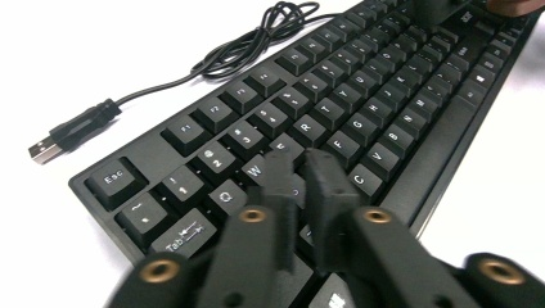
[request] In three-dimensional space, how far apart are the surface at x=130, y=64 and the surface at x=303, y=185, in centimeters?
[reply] 15 centimeters.
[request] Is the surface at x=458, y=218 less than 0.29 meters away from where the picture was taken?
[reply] Yes.
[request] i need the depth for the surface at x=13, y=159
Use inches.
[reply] 5 inches.
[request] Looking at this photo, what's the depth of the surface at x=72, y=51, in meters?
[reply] 0.19 meters.
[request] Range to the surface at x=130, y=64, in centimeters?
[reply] 19 centimeters.
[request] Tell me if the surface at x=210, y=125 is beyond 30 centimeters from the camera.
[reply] No.
